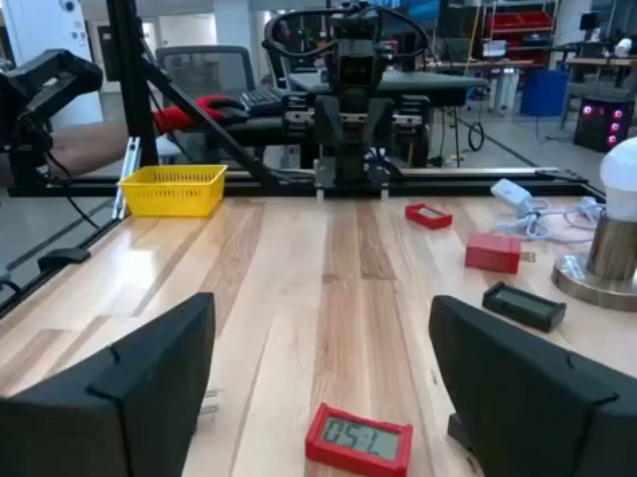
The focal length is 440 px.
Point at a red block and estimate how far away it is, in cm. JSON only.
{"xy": [492, 251], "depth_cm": 48.1}
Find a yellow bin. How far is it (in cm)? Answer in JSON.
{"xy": [165, 189], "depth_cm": 66.4}
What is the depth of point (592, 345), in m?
0.36
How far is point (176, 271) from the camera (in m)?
0.51
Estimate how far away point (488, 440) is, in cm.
8.2
